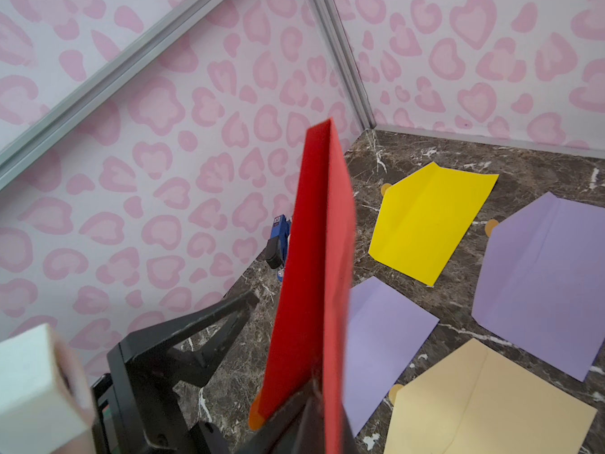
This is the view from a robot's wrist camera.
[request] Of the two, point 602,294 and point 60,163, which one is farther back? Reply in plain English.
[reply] In this photo, of point 602,294 and point 60,163, the more distant one is point 60,163.
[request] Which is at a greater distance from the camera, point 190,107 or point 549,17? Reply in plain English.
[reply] For point 190,107 versus point 549,17, the deeper object is point 190,107.
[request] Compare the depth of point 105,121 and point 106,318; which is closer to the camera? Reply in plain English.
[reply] Between point 105,121 and point 106,318, the one that comes first in depth is point 105,121.
